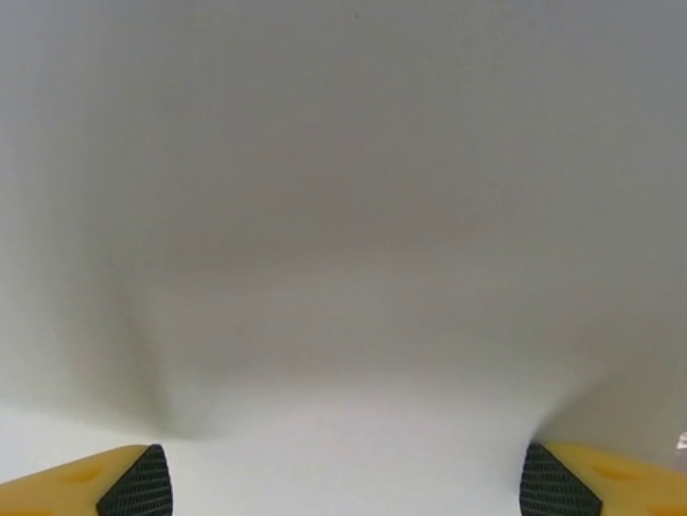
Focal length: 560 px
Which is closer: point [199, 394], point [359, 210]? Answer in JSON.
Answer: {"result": "point [359, 210]"}
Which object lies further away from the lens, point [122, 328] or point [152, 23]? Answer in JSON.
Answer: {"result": "point [122, 328]"}
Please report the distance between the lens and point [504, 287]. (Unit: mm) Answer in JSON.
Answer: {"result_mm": 76}
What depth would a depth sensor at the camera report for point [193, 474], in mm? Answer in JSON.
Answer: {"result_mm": 104}
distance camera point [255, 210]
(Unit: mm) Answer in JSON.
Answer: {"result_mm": 75}
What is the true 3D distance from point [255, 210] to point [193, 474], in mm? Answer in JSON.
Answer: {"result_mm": 58}
